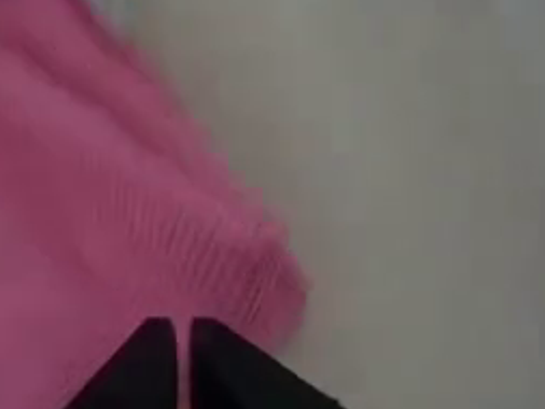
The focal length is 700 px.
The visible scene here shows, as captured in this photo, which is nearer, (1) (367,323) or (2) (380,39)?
(1) (367,323)

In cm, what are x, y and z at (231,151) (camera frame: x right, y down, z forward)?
(-1.0, -1.1, 15.5)

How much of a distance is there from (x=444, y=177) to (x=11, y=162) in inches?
3.38

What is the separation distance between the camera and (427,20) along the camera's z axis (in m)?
0.17

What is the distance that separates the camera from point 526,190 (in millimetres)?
148

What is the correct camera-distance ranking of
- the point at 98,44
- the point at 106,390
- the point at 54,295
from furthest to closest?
the point at 98,44 > the point at 54,295 > the point at 106,390

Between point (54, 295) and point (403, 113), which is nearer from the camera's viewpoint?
point (54, 295)

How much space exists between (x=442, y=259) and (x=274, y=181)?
0.04 meters

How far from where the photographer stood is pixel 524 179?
0.15 metres

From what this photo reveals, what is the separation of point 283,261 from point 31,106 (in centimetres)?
5.5

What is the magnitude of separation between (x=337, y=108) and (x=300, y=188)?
0.02 meters

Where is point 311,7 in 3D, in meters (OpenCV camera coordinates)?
(0.008, -0.047, 0.174)

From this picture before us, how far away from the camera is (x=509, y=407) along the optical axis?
128 mm

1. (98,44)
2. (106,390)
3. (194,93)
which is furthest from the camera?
(194,93)

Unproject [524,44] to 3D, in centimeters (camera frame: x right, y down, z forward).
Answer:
(5.3, -3.4, 16.6)

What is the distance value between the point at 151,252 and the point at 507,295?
0.217 feet

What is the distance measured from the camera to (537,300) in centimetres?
13.7

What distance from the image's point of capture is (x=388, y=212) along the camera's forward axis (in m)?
0.15

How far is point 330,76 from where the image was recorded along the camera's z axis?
0.537 feet

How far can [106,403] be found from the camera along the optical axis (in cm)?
7.2

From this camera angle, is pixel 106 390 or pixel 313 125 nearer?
pixel 106 390

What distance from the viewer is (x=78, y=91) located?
0.13 metres

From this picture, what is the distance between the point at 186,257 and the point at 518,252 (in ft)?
0.21
